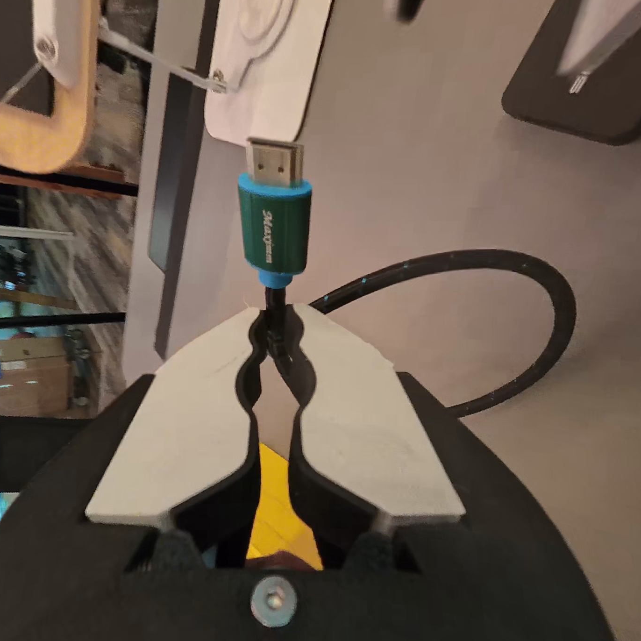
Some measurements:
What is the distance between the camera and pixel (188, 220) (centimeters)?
Approx. 47.1 cm.

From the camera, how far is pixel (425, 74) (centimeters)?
Approx. 24.7 cm.

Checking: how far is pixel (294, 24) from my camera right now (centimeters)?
Approx. 31.7 cm.

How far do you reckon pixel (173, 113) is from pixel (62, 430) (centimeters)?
Approx. 86.0 cm.

